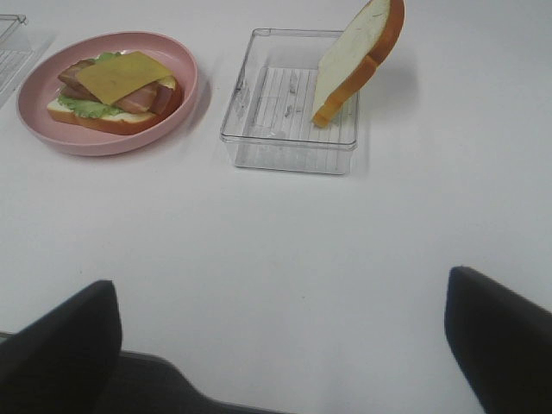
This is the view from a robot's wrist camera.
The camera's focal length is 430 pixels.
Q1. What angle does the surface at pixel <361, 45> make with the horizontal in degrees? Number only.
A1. 58

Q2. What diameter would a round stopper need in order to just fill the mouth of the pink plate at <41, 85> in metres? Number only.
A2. 0.20

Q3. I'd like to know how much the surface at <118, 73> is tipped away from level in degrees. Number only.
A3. 7

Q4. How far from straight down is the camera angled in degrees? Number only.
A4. 36

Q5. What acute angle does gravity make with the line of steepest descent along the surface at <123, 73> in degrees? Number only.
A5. 82

